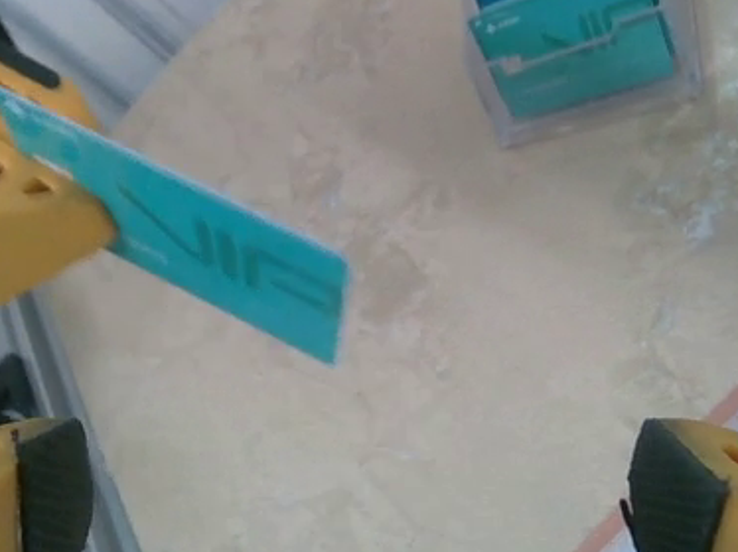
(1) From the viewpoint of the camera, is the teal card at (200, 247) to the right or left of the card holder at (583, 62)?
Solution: left
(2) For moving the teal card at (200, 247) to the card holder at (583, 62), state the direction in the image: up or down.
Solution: up
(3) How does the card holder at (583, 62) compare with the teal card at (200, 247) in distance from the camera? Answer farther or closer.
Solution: farther
